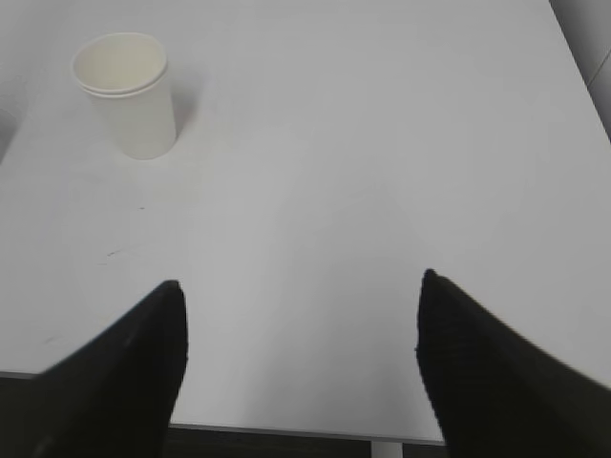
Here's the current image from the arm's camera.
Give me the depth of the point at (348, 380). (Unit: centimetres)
32.4
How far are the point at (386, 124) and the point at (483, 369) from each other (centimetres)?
39.9
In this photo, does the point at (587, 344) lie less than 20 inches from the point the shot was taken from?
yes
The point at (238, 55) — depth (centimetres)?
51.4
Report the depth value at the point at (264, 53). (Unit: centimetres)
51.8
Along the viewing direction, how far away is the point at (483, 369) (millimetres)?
86
